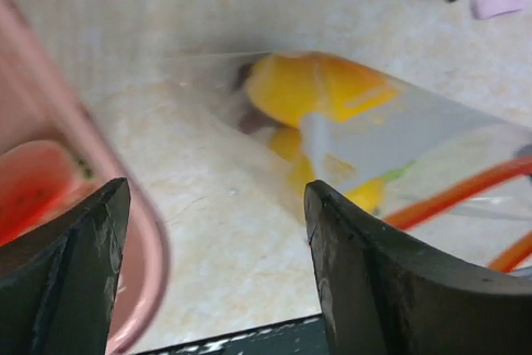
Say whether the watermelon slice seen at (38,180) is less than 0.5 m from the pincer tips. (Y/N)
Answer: Y.
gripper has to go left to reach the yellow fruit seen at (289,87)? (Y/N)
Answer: N.
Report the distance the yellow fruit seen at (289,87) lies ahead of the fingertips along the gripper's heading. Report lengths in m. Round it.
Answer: That'd be 0.16 m.
